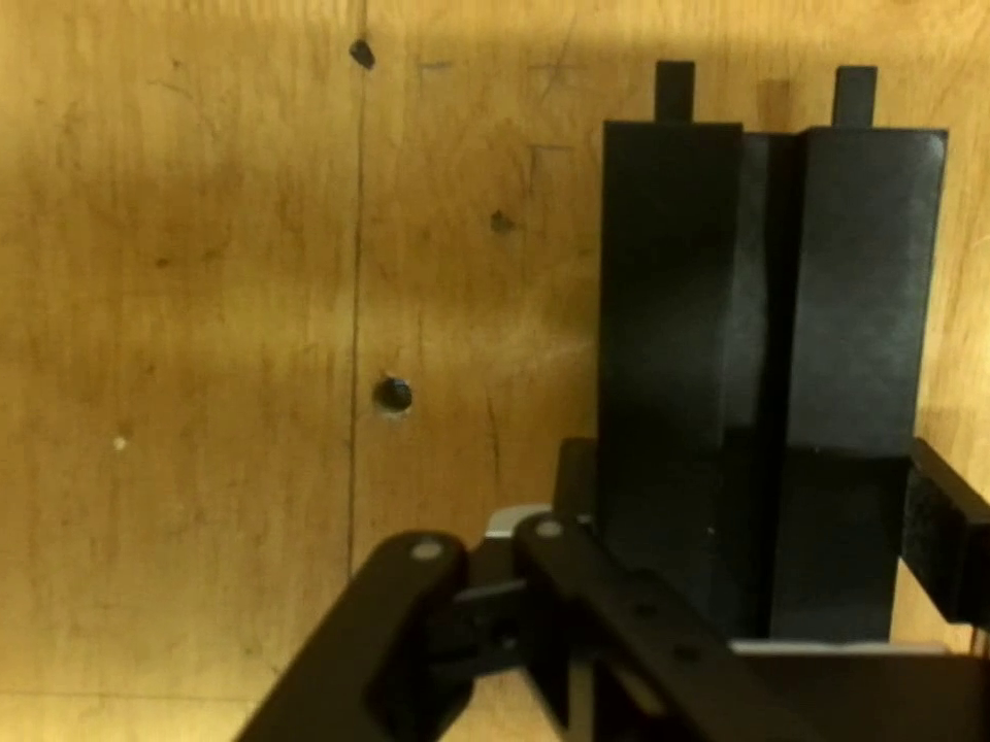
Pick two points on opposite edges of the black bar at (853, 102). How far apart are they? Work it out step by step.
True span ≈ 1.1 cm
Opposite edges: (852, 127), (856, 66)
Span in the image = √((856 − 852)² + (127 − 66)²) = 61 px
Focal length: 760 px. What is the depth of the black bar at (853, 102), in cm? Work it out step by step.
Depth = focal length × true span ÷ span in the image = 760 × 1.1 ÷ 61 = 13.7 cm
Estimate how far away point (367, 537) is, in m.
0.187
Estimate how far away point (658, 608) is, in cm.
9.5
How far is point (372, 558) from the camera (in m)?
0.113
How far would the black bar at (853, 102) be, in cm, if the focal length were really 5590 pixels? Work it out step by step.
Depth = focal length × true span ÷ span in the image = 5590 × 1.1 ÷ 61 = 100.8 cm
